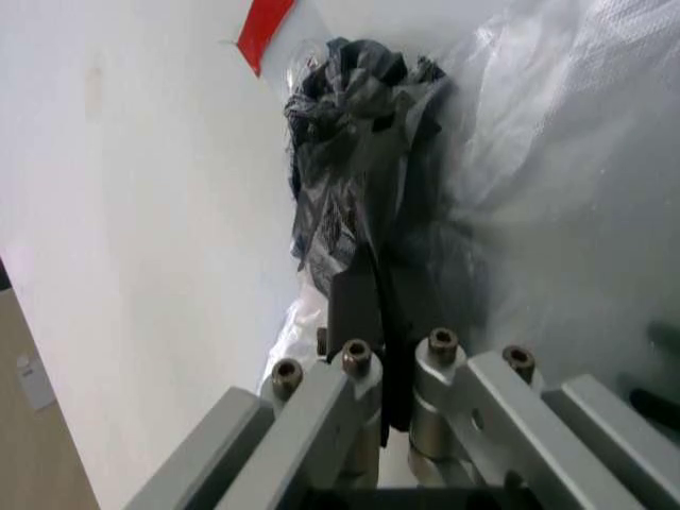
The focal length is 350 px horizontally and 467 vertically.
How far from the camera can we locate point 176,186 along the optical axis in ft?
0.96

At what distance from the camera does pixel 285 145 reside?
212mm

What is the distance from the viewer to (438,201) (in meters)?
0.12

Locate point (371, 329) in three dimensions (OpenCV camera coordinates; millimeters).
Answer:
(10, 16, 101)

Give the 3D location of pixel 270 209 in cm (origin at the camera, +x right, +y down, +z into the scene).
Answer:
(-4.5, -2.5, 23.1)

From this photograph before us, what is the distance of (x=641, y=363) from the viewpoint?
103mm

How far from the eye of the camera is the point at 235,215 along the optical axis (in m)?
0.26

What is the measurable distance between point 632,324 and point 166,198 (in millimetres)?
322

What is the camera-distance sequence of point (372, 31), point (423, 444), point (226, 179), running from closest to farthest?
point (423, 444) < point (372, 31) < point (226, 179)

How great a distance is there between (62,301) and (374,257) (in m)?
0.64

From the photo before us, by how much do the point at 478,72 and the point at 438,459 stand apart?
0.10 metres

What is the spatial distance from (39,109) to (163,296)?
1.018 feet

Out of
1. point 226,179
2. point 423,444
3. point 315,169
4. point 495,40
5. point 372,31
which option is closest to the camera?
point 423,444

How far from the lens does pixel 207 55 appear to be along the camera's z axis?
0.24 m

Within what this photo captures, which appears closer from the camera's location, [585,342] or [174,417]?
[585,342]

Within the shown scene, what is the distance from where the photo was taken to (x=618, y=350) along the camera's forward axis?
0.11 m

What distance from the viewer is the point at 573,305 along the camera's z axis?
0.363ft

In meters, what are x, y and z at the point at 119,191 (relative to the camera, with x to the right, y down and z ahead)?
(-0.229, -0.053, 0.361)

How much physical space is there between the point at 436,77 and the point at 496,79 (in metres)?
0.02

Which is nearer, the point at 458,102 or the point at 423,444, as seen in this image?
the point at 423,444

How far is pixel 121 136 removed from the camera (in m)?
0.34

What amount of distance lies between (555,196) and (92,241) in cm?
49.7

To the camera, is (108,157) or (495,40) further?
(108,157)
